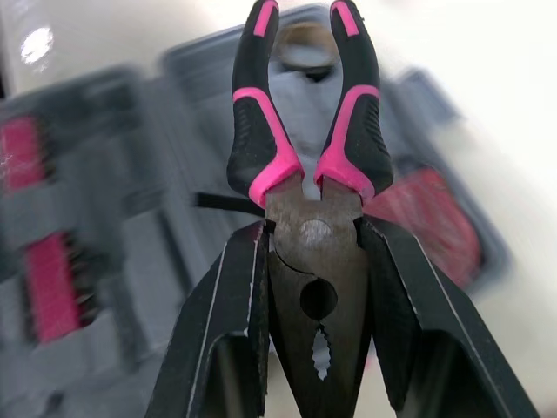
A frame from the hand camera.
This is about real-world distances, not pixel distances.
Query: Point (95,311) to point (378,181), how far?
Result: Looks like 13.5 cm.
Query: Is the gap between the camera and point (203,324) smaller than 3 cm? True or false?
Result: false
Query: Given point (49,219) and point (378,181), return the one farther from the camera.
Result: I'd go with point (49,219).
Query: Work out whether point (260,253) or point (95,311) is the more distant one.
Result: Point (95,311) lies farther out.
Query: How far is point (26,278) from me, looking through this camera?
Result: Around 15.4 cm.
